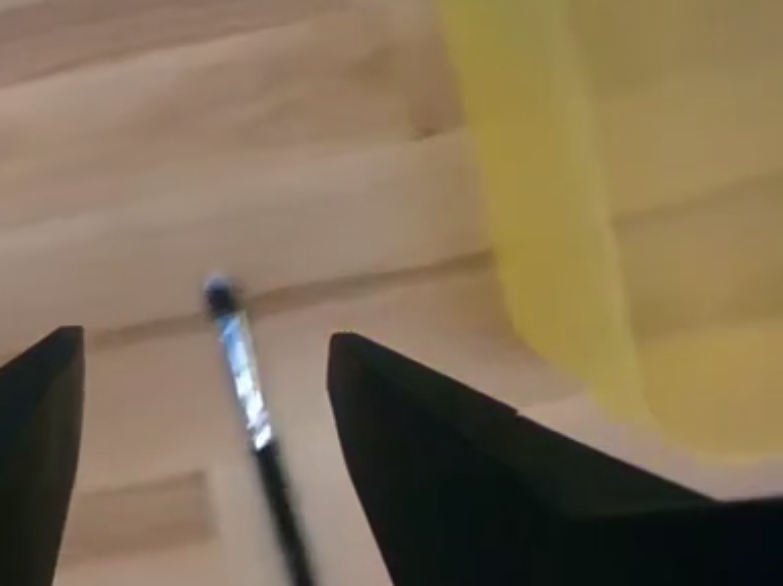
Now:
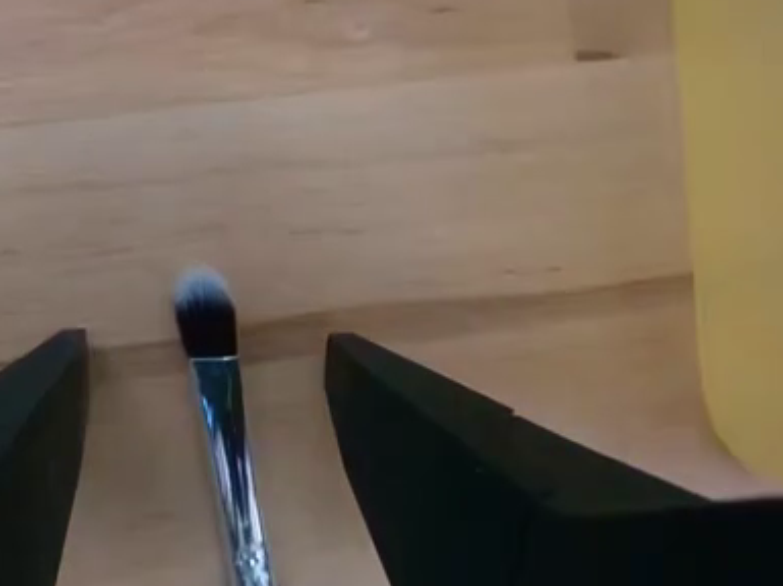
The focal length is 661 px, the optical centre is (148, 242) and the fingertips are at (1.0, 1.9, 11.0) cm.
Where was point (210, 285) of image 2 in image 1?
[220, 282]
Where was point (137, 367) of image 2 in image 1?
[190, 326]
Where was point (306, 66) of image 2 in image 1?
[262, 159]
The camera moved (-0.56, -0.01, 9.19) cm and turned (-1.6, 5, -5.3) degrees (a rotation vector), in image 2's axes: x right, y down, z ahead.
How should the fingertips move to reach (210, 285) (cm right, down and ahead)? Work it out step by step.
Match in image 1: (220, 282)
Lens distortion: small
Without the rotation = (220, 282) rotated by (1.6, -5, 5.3) degrees = (159, 267)
Disparity in x = 159 - 210 = -51 px
Pixels from centre = 159 - 148 = 11 px
Depth = (focal length * move right - pixels from centre * move ahead) / disparity = (661 * (-0.56) - 11 * 9.19) / (-51) = (-370.16 - 101.09) / (-51) = -471.25 / (-51) = 9.2 cm
Right of the camera = (x - centre x) * depth / focal length = (210 - 148) * 9.2 / 661 = 0.9 cm
Down from the camera = (y - centre y) * depth / focal length = (285 - 242) * 9.2 / 661 = 0.6 cm
From the fingertips = (right, down, depth) - fingertips = (0.9, 0.6, 9.2) - (1.0, 1.9, 11.0) = (-0.1, -1.3, -1.8) cm
Between the fingers? no
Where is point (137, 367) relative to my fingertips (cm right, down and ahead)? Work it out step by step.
Match in image 1: (190, 326)
Lens distortion: small
Without the rotation = (190, 326) rotated by (1.6, -5, 5.3) degrees = (125, 308)
Disparity in y = 308 - 367 = -59 px
Pixels from centre = 308 - 242 = 66 px
Depth = (focal length * move down - pixels from centre * move ahead) / disparity = (661 * (-0.01) - 66 * 9.19) / (-59) = (-6.61 - 606.54) / (-59) = -613.15 / (-59) = 10.4 cm
Right of the camera = (x - centre x) * depth / focal length = (137 - 148) * 10.4 / 661 = -0.2 cm
Down from the camera = (y - centre y) * depth / focal length = (367 - 242) * 10.4 / 661 = 2.0 cm
From the fingertips = (right, down, depth) - fingertips = (-0.2, 2.0, 10.4) - (1.0, 1.9, 11.0) = (-1.2, 0.1, -0.6) cm
Between the fingers? yes
